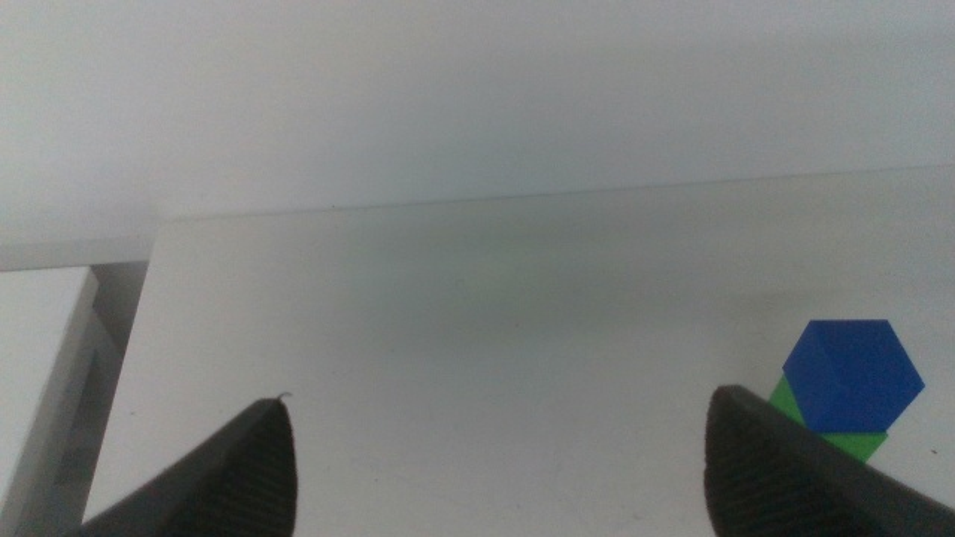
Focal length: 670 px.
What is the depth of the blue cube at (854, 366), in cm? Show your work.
Physical size ≈ 6.8 cm
Endpoints: (854, 321), (854, 431)
Size in pixels = 431 - 321 = 110 px
Depth = focal length · physical size / size in pixels = 670 · 6.8 / 110 = 41.4 cm
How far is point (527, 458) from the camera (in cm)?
51.7
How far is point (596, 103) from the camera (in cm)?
64.5
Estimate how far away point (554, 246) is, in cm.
67.4
